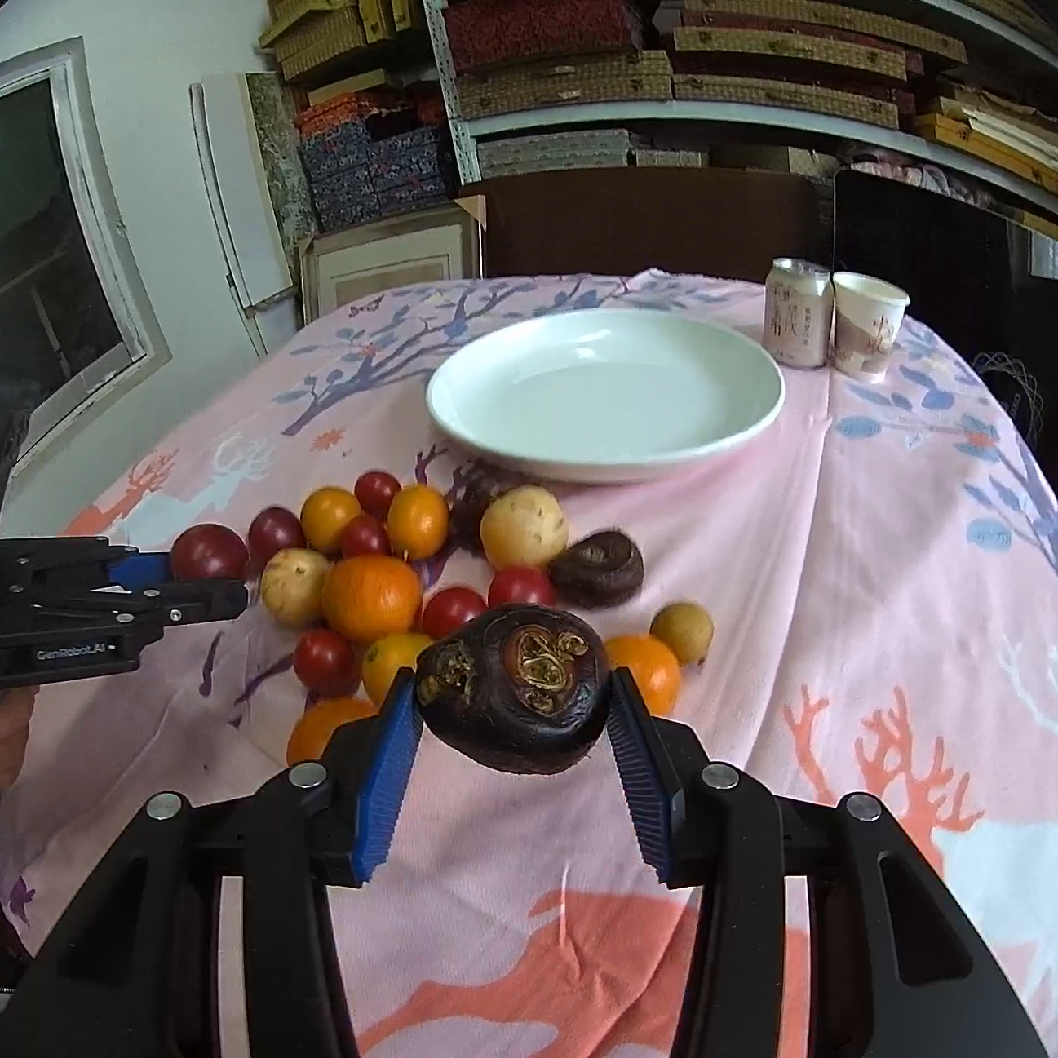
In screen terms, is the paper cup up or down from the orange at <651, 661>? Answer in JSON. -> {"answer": "up"}
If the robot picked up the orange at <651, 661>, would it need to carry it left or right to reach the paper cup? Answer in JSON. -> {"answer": "right"}
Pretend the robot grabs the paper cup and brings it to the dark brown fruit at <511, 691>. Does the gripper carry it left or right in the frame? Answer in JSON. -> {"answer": "left"}
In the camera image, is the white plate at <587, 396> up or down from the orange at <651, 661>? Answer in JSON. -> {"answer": "up"}
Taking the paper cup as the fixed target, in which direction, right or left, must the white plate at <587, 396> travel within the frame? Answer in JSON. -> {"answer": "right"}
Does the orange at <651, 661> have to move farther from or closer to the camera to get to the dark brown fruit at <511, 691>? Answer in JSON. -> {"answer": "closer"}
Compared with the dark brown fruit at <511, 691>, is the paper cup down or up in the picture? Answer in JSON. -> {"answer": "up"}
